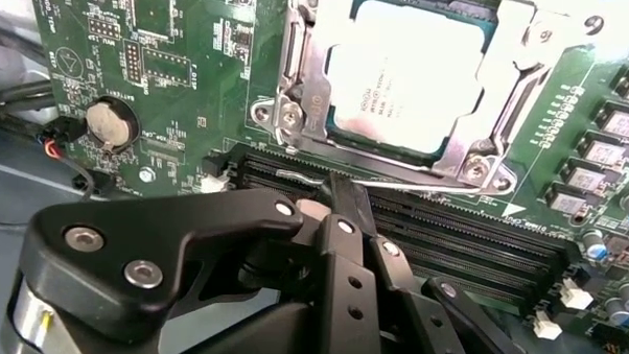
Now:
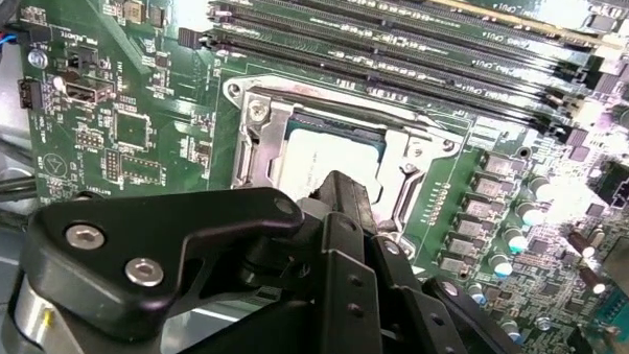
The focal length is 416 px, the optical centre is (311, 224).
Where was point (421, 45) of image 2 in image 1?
out of view
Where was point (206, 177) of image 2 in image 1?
[246, 76]
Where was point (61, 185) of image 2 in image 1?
[78, 88]
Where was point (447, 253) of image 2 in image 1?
[563, 187]
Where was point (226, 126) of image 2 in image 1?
[271, 3]
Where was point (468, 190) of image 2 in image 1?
[611, 98]
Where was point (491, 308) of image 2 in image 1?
[610, 264]
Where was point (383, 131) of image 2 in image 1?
[495, 3]
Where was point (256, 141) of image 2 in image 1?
[310, 23]
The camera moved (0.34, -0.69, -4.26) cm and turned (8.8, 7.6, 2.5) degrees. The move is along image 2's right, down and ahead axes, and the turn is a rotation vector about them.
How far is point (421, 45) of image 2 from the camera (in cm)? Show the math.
Same point in image 1: out of view, so can't triangulate
Depth by eye ~ 15.9 cm
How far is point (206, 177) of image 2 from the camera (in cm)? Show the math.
Same point in image 1: (246, 76)
Lens distortion: small
Without the rotation = (246, 76) rotated by (-8.8, -7.6, -2.5) degrees = (187, 146)
Parallax in y = 146 - 177 = -31 px
Pixels from centre = 146 - 224 = -78 px
Depth = (focal length * move down - pixels from centre * move ahead) / parallax = (416 * (-0.69) - (-78) * (-4.26)) / (-31) = (-287.04 - 332.28) / (-31) = -619.32 / (-31) = 20.0 cm
